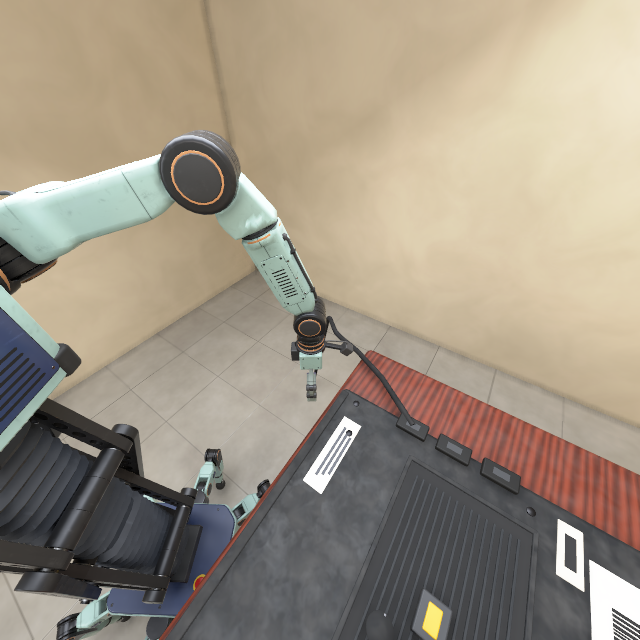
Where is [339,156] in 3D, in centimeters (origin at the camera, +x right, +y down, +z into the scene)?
(12.2, -102.6, 171.5)

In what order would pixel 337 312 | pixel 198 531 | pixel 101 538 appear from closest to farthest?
pixel 101 538 → pixel 198 531 → pixel 337 312

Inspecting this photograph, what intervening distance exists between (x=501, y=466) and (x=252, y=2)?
2.432 m

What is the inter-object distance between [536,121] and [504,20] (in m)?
0.389

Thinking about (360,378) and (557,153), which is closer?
(360,378)

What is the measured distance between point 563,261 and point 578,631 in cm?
142.7

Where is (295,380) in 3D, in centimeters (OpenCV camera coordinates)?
(-16.9, 41.7, 188.4)

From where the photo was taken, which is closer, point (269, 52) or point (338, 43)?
point (338, 43)

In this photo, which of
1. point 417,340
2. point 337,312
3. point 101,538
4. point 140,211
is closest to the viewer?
point 140,211

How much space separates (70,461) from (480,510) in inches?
35.80

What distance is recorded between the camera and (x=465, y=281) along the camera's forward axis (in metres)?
1.712

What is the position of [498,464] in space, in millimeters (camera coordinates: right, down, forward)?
(482, 390, 737)

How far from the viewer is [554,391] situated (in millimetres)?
1791

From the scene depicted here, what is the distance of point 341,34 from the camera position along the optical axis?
1.362m

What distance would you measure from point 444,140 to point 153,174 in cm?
149.8

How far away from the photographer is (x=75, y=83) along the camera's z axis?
134.3 centimetres

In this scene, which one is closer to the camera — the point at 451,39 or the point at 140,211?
the point at 140,211

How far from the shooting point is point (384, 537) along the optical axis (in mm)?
638

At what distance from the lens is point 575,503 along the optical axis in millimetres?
715

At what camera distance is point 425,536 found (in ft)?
2.096

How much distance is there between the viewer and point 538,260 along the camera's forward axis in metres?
1.431

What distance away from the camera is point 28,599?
3.645 ft

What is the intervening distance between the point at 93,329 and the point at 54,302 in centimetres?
28.5
